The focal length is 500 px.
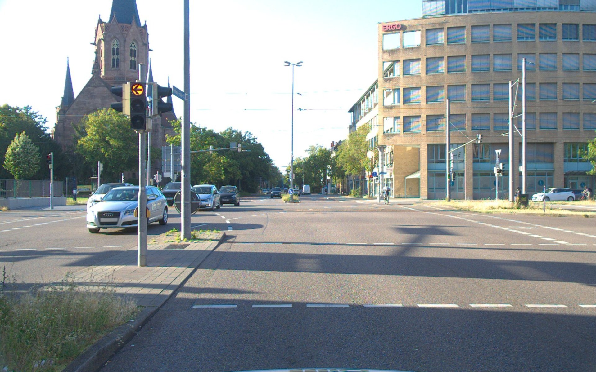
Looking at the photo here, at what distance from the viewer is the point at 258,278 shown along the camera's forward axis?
7.98m

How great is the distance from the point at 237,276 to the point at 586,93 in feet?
219

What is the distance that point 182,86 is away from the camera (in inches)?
510

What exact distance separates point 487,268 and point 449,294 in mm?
2581

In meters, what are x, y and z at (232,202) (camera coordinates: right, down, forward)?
(-5.39, 1.41, 38.66)

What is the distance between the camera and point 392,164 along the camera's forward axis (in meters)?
76.6

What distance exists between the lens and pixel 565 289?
23.9ft

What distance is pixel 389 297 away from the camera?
6722 mm

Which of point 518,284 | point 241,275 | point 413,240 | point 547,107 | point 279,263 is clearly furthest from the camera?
point 547,107

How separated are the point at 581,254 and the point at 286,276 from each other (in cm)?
682

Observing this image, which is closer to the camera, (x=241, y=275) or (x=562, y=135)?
(x=241, y=275)

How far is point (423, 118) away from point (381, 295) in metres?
59.9

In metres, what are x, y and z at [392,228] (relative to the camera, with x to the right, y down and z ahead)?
(2.90, 1.41, 16.22)

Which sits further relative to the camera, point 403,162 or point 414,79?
point 403,162

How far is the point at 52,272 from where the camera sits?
8708 mm

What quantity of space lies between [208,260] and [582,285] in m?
6.56

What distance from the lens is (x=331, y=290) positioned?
7.20 metres

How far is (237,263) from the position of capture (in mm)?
9547

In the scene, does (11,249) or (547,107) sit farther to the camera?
(547,107)

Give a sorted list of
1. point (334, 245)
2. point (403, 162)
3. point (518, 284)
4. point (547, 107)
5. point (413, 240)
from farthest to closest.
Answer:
point (403, 162) > point (547, 107) > point (413, 240) > point (334, 245) > point (518, 284)

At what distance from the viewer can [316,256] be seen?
10.4 m

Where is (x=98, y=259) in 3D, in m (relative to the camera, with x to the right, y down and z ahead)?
(-4.13, 1.49, 10.15)

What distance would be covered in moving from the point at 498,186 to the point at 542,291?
59.7 metres
